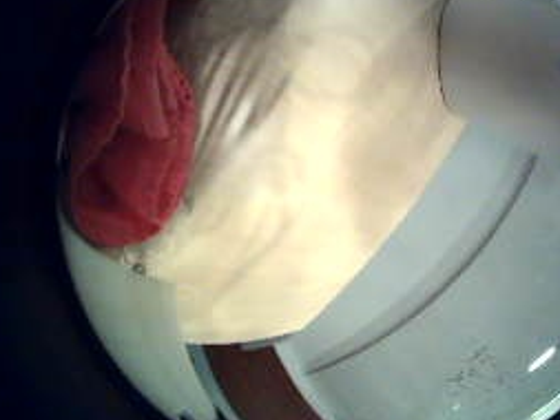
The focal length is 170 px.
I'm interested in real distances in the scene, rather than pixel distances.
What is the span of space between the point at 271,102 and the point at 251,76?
0.02 metres

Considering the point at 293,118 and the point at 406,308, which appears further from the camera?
the point at 406,308

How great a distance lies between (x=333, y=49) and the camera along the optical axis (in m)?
0.06

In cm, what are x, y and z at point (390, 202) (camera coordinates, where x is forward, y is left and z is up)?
(16.8, -12.9, 0.6)

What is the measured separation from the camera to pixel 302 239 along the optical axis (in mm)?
161

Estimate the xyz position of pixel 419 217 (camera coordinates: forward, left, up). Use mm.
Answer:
(483, -516, -52)

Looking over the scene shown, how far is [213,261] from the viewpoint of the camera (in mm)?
148

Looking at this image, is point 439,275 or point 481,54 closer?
point 481,54

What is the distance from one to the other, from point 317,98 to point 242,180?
2.63 inches

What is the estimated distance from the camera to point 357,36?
0.06m

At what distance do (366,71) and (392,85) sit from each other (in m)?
0.03

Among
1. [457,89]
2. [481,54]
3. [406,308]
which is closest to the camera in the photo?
[481,54]

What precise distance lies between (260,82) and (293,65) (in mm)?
20

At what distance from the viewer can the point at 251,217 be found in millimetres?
128

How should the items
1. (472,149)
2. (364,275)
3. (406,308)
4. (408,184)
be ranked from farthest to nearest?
(364,275)
(406,308)
(472,149)
(408,184)

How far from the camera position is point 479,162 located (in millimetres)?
268

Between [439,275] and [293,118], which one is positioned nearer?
[293,118]

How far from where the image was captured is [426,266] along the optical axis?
0.45 metres

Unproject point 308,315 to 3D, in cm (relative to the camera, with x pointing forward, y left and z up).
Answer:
(33.4, -4.2, -22.5)

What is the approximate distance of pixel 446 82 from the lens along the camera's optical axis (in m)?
0.07

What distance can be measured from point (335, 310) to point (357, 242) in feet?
2.80

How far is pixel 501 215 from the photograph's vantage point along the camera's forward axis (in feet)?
0.69

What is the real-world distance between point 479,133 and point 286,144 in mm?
731
